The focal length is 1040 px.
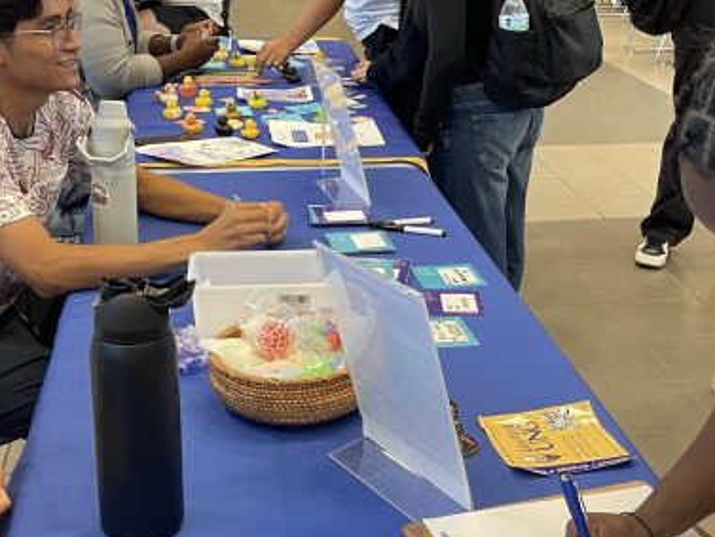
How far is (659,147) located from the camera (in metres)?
5.41

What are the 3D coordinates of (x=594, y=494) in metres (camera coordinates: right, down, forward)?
(0.28, 0.27, 1.25)

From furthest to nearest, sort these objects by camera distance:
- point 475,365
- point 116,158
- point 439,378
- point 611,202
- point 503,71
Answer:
1. point 611,202
2. point 503,71
3. point 116,158
4. point 475,365
5. point 439,378

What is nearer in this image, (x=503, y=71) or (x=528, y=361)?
(x=528, y=361)

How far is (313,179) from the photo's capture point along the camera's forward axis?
241 centimetres

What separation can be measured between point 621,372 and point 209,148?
138 centimetres

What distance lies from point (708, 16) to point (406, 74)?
1209 millimetres

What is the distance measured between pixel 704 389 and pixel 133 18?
2198 mm

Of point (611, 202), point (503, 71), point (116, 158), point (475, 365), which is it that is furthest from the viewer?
point (611, 202)

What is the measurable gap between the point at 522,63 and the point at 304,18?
1.09 m

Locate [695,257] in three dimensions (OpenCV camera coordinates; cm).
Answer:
(127, -4, 392)

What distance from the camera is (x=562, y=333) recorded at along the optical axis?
3.33m

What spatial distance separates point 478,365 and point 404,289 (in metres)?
0.52

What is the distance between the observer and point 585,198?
15.0 feet

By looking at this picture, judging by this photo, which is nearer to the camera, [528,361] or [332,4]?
[528,361]

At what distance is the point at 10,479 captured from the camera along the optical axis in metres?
1.32

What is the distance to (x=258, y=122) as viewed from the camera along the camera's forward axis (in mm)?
2893

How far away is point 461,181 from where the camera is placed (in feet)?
9.35

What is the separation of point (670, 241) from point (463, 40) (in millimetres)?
1612

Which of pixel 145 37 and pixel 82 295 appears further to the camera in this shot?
pixel 145 37

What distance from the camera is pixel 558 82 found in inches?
104

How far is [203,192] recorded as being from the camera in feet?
7.26

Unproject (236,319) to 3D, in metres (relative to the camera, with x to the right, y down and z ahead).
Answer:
(-0.19, 0.08, 1.61)
